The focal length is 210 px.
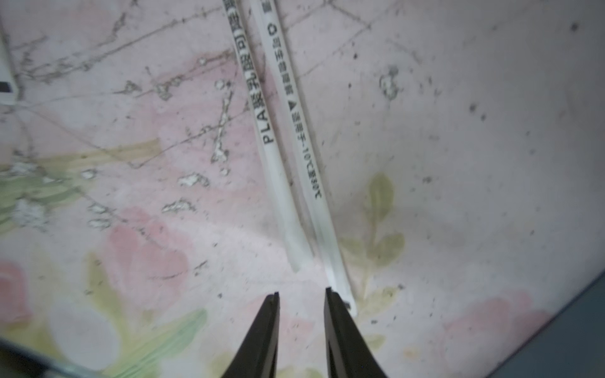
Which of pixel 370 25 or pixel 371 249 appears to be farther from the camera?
pixel 371 249

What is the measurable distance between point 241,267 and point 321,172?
0.239 feet

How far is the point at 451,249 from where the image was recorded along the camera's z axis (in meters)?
0.116

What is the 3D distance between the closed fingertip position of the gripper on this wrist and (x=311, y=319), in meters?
0.051

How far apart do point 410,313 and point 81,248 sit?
210mm

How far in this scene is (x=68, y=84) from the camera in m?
0.108

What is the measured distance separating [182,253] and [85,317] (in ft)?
0.319

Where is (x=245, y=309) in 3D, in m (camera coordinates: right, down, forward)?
(-0.035, 0.075, 0.138)

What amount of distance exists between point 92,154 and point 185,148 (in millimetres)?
55

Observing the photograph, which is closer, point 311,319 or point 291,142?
point 291,142

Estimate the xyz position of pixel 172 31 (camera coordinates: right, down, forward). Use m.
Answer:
(-0.059, -0.067, 0.098)

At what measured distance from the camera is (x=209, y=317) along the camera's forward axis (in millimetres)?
142

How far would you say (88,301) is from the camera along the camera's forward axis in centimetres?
14.7

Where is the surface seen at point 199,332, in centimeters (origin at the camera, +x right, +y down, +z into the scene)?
(-6.9, 9.4, 14.6)

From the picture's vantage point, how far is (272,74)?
9.9 centimetres

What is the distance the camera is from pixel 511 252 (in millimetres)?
114

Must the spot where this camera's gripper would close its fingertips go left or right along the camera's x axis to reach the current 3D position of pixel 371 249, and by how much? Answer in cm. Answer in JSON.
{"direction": "right", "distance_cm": 4.0}

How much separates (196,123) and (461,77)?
0.126 meters

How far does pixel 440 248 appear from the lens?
11.6 centimetres

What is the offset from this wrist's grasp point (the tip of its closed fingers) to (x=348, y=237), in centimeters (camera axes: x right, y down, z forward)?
(2.7, -2.4, 2.4)

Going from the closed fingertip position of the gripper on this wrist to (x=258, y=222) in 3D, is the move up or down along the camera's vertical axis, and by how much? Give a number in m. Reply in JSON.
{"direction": "up", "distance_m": 0.031}

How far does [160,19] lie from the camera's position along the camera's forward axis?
3.81 inches

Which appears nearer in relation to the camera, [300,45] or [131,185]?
[300,45]

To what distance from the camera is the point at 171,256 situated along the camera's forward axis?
0.131m

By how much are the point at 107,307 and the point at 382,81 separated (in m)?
0.217
